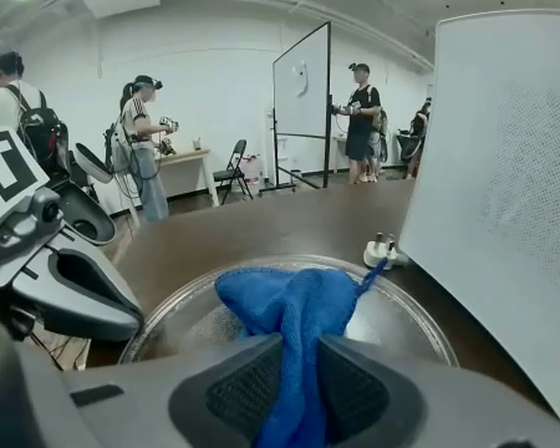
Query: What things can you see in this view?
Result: Blue cloth, round tray, white plug, whiteboard, chair, people, grippers
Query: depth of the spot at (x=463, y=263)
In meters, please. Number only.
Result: 0.116
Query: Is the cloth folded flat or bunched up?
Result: Bunched up
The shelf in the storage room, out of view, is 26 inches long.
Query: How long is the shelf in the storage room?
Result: 26 inches
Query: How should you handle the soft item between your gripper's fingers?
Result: Grip it firmly and lift slowly
